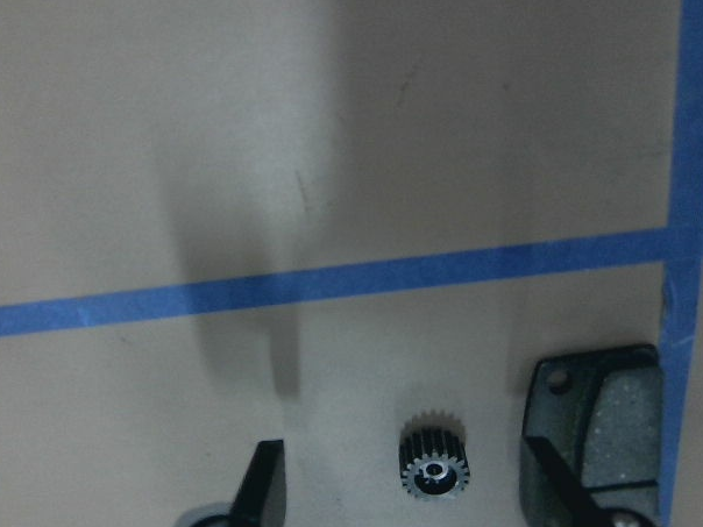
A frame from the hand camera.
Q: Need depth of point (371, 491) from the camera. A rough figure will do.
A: About 18 cm.
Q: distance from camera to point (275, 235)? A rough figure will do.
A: It's roughly 15 cm from the lens.
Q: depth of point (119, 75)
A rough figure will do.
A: Maybe 13 cm.
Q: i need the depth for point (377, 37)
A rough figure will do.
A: Roughly 13 cm from the viewpoint.
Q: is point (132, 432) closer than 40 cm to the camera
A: yep
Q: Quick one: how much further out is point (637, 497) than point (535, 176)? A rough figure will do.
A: Roughly 3 cm.
